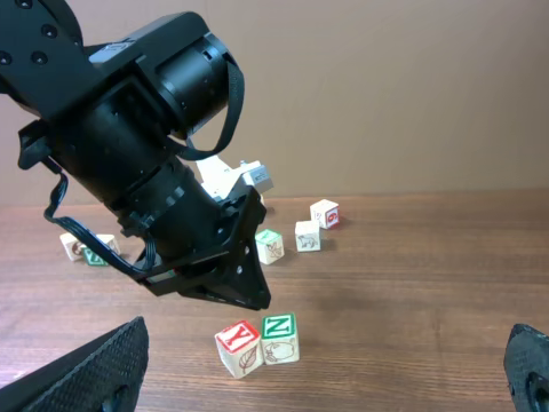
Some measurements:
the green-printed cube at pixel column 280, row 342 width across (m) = 0.030
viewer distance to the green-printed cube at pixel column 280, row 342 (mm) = 318
